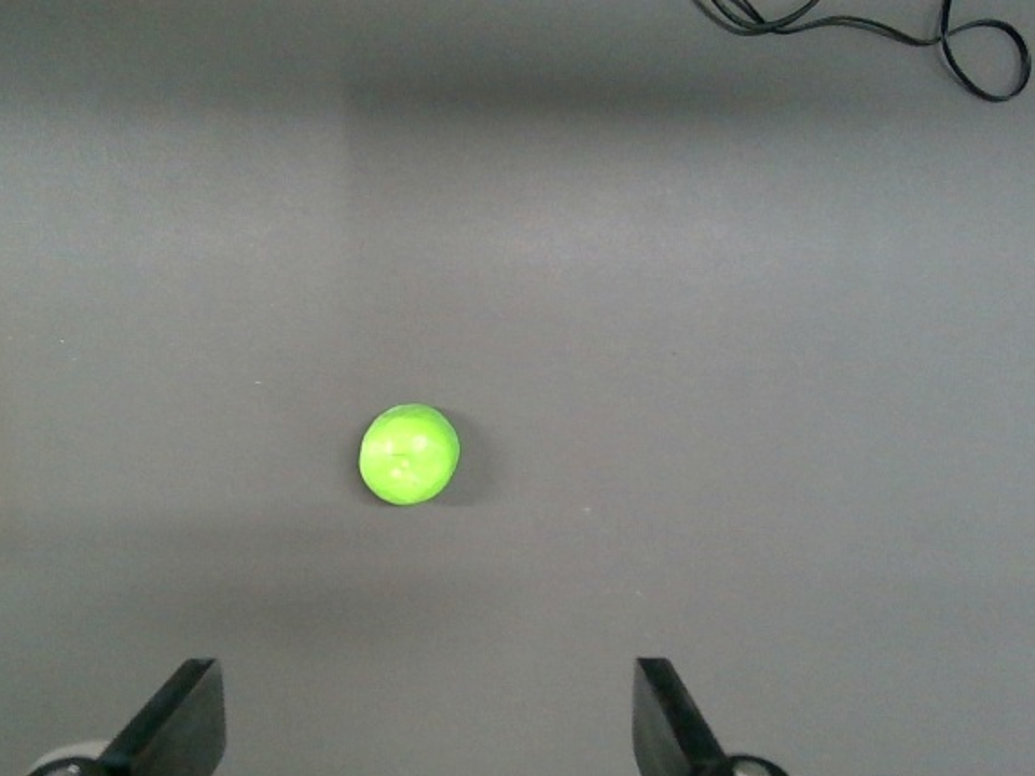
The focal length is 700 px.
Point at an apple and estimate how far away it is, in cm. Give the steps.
Pixel: (409, 454)
Edges: (372, 491), (446, 417)
Span in pixels = √((446 − 372)² + (491 − 417)²) = 105 px
Physical span ≈ 7.9 cm
Distance = focal length × physical span / span in pixels = 700 × 7.9 / 105 = 52.7 cm
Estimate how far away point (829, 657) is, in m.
0.605
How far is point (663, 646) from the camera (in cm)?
60.7
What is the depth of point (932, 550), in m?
0.587
